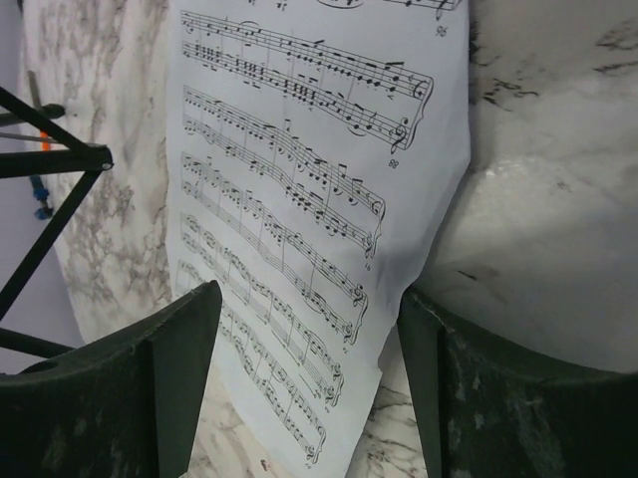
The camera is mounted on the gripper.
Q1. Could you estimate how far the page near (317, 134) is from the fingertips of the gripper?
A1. 7 centimetres

